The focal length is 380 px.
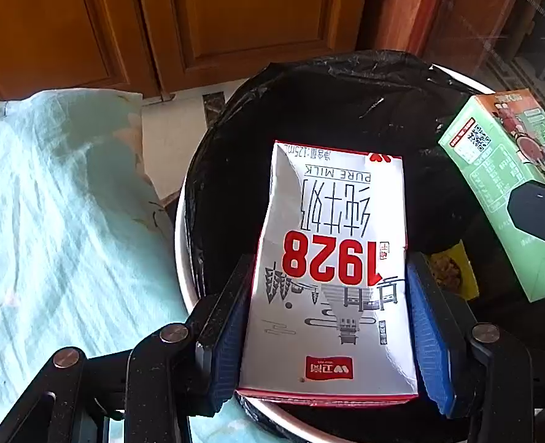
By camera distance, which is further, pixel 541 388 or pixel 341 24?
pixel 341 24

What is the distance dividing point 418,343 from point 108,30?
729 millimetres

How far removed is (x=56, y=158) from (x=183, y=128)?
647mm

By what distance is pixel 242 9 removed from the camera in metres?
0.64

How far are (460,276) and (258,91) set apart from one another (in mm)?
185

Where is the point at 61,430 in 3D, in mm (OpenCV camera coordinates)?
(-40, 40, 55)

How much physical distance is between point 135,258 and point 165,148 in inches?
26.13

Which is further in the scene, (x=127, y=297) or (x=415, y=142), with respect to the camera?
(x=415, y=142)

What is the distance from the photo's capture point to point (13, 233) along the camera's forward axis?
180mm

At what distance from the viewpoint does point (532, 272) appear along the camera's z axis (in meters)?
0.12

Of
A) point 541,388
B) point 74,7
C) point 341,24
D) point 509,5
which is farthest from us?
point 341,24

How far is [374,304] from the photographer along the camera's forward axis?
0.333 feet

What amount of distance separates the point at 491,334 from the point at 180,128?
0.82 metres

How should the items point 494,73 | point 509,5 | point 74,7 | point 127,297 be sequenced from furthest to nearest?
point 74,7 > point 494,73 > point 509,5 > point 127,297

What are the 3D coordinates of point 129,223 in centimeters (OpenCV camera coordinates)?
(-7.4, 0.3, 18.8)

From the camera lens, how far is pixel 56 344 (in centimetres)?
15.4

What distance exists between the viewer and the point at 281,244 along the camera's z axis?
0.11 meters

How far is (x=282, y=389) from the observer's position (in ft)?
0.29

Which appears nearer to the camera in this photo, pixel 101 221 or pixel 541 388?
pixel 541 388

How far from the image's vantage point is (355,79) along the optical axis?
0.18m

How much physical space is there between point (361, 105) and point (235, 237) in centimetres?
10.3

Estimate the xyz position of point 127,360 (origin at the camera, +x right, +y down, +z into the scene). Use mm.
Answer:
(-35, 33, 81)

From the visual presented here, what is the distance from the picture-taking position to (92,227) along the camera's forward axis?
178 millimetres
